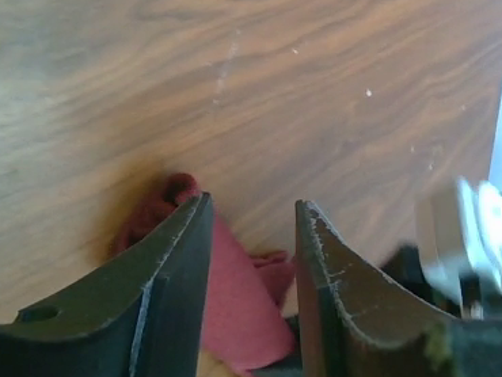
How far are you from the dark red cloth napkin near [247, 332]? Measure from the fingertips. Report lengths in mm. 156 millimetres.
